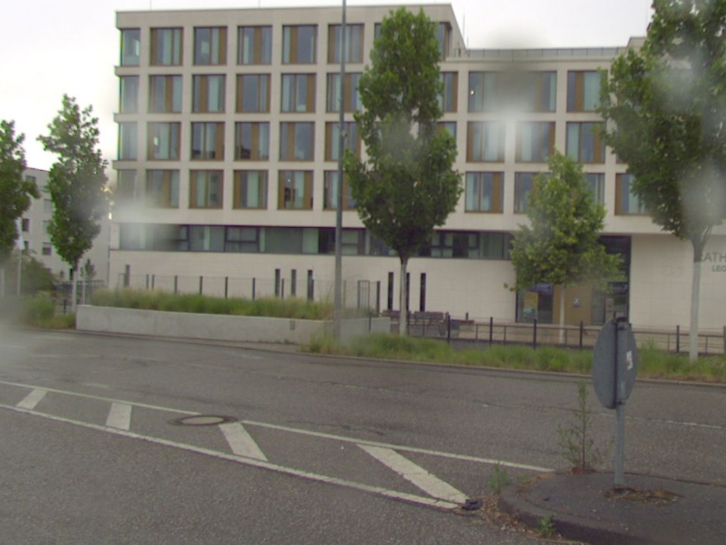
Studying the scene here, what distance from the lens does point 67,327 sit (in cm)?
2593

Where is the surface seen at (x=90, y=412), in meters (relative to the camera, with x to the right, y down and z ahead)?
(-3.24, 1.64, 9.65)

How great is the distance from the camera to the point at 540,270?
2793 centimetres

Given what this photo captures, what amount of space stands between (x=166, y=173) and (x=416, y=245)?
135 ft

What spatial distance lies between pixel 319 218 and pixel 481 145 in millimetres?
11971

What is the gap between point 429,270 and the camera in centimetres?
5290

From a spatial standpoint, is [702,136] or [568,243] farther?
[568,243]

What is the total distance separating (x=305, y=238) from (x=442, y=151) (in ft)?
123

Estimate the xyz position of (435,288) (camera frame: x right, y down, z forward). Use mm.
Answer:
(4978, 1107, 52854)

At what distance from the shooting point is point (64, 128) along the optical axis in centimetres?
2663

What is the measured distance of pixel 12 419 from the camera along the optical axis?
9.30 m

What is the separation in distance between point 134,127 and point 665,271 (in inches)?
1511

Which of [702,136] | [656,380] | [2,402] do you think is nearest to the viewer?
[2,402]

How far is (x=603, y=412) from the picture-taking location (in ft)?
30.5

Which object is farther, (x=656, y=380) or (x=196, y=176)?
(x=196, y=176)

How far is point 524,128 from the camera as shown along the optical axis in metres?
50.7

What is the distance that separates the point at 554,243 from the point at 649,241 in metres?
25.8

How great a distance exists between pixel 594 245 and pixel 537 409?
20.0m

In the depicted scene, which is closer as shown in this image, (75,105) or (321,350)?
(321,350)

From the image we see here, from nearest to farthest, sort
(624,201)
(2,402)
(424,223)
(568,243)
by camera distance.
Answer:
(2,402) → (424,223) → (568,243) → (624,201)

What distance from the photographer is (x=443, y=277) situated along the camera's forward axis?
5280 centimetres

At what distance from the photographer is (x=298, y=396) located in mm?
11101

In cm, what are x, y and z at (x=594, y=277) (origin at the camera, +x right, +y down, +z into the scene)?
(847, 20, 2774)
